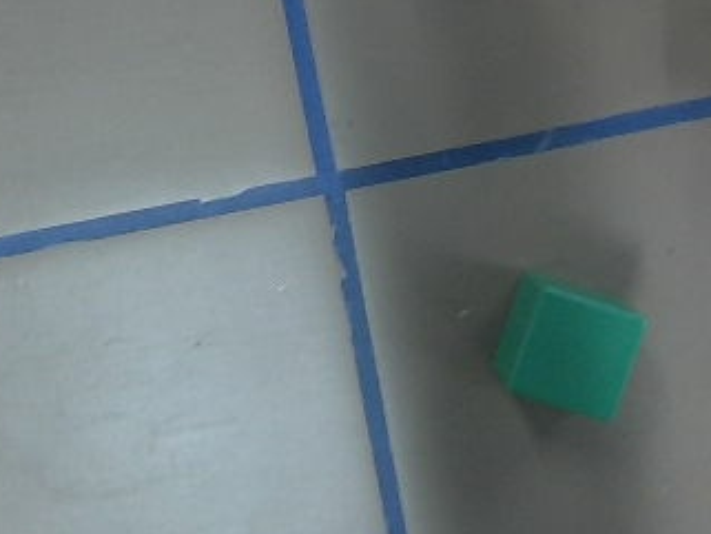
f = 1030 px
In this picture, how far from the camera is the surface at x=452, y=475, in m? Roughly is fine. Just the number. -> 0.51
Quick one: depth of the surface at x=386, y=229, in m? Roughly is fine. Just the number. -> 0.49
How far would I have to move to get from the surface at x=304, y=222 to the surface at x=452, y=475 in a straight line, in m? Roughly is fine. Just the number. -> 0.14
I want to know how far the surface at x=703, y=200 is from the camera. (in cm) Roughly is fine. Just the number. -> 49
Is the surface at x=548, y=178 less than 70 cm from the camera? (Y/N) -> Y.
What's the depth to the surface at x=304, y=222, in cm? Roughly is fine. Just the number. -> 49
